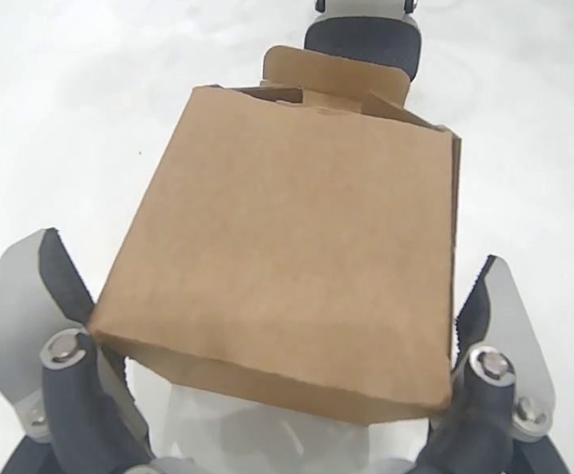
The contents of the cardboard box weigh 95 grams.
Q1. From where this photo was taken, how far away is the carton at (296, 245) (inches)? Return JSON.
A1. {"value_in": 3.6}

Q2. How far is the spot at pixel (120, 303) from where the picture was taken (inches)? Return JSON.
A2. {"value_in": 3.3}

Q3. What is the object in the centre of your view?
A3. A brown cardboard box

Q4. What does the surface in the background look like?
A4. It is a plain, bright white surface.

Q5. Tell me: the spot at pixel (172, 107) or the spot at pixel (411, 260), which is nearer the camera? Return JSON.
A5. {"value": "spot at pixel (411, 260)"}

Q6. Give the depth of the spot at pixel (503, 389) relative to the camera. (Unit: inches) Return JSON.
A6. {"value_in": 3.0}

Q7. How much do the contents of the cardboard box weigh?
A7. 95 grams

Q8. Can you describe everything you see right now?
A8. A brown cardboard box fills the middle of the view, with a flap sticking up at its far end. Grey and black gripper fingers surround it at the lower left, lower right and top. The background is plain white.

